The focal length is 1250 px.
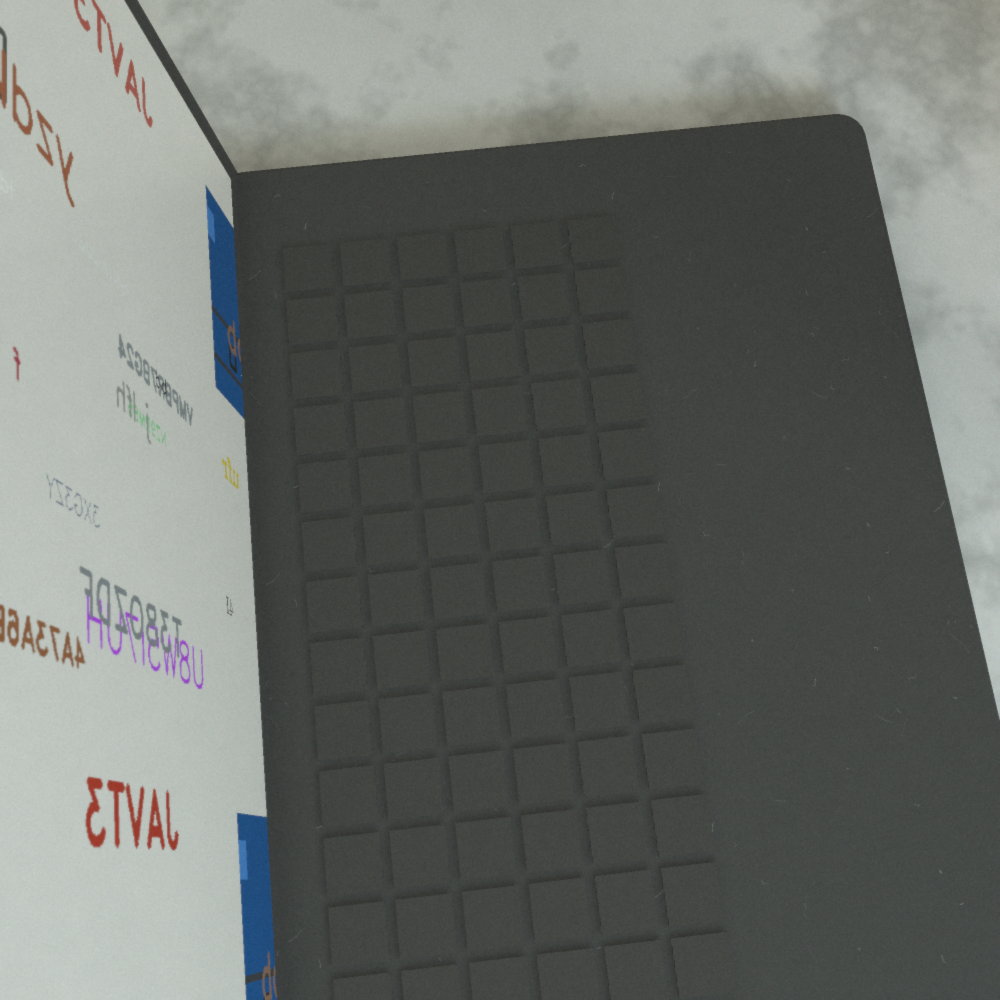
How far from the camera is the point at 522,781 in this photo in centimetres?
36.4

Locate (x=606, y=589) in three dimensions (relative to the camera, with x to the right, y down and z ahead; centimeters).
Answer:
(3.2, 2.7, 38.0)

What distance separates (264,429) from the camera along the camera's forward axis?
397mm

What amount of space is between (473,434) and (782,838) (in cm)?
15.3

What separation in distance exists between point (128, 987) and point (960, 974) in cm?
23.0

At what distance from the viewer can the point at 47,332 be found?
0.250 meters

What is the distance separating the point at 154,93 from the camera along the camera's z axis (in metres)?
0.344

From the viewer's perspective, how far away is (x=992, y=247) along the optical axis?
43.0 centimetres

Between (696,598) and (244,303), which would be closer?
(696,598)

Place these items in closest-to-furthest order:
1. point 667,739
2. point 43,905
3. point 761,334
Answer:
point 43,905 < point 667,739 < point 761,334

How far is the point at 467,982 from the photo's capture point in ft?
1.143

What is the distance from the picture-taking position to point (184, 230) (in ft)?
1.160

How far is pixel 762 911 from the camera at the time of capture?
35.4 centimetres

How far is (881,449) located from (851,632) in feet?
0.198

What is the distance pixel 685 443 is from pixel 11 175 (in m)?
0.221

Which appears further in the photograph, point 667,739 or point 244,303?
point 244,303

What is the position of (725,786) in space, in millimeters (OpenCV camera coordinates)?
(66, 83, 364)

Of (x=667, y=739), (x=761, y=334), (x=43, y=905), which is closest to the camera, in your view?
(x=43, y=905)

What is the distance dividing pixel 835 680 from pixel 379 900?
0.486 ft

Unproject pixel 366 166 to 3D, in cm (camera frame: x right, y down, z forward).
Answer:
(-4.5, -11.3, 42.5)

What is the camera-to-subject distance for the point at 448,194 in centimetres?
42.2

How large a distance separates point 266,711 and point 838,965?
0.585 ft

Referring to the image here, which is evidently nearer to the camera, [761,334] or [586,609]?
[586,609]
